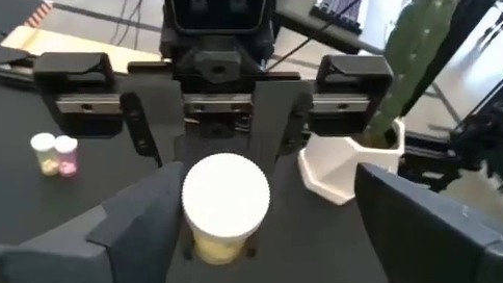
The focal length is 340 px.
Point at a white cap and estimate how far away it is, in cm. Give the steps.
Location: (227, 186)
Endpoints: (186, 176), (264, 215)
Size in the image = √((264 - 186)² + (215 - 176)²) = 87 px
Actual size ≈ 2.7 cm
Depth = focal length · actual size / size in the image = 340 · 2.7 / 87 = 10.6 cm
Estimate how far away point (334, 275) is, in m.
0.482
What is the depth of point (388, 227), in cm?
8.5
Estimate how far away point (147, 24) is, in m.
2.395
